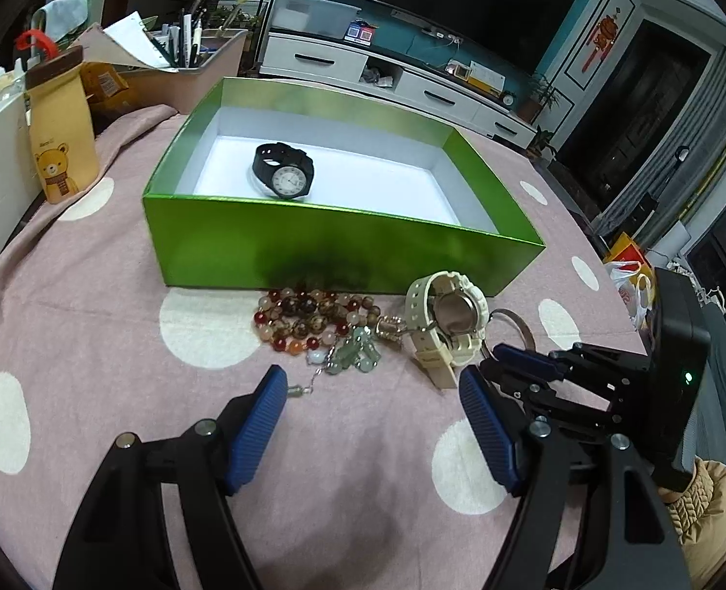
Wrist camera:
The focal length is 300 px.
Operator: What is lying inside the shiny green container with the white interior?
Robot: A black watch
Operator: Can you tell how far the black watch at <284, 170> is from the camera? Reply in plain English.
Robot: About 224 mm from the camera.
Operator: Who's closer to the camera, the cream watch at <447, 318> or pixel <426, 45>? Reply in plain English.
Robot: Should be the cream watch at <447, 318>.
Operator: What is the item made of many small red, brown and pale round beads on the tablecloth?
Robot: Beaded jewelry
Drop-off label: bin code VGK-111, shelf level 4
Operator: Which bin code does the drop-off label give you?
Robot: VGK-111
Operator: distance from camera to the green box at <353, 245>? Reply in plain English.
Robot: Around 169 mm.
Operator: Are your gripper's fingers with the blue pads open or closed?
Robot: Open
